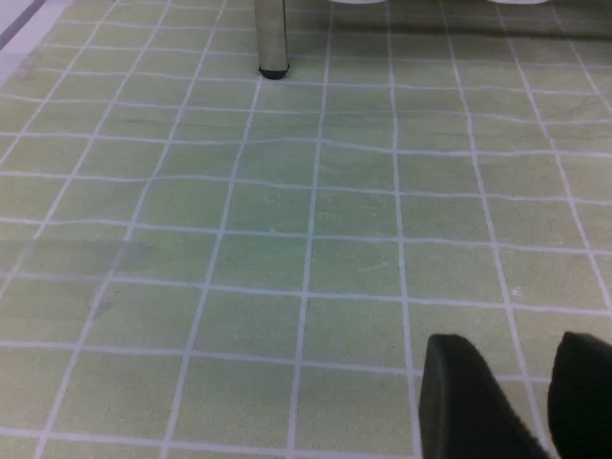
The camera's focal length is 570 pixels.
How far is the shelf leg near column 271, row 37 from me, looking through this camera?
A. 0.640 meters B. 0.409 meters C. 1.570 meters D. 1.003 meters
B
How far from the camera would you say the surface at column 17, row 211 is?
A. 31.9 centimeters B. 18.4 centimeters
A
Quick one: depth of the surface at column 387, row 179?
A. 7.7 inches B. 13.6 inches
B
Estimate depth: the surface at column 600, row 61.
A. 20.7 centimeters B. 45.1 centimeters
B
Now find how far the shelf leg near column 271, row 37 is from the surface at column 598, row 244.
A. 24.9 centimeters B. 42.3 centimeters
A
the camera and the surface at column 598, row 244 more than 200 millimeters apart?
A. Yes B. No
A
